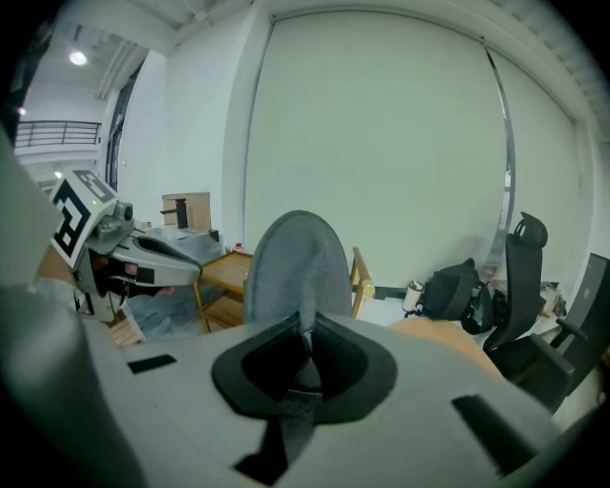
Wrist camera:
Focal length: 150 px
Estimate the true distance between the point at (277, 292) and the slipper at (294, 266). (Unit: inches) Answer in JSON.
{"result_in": 1.0}
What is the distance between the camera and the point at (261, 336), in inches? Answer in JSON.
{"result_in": 2.9}
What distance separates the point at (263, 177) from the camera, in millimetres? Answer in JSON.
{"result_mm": 812}
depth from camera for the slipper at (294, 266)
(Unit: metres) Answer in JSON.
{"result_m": 0.130}
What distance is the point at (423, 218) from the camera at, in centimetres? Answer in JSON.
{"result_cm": 67.9}
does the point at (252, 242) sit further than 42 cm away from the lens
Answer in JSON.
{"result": true}
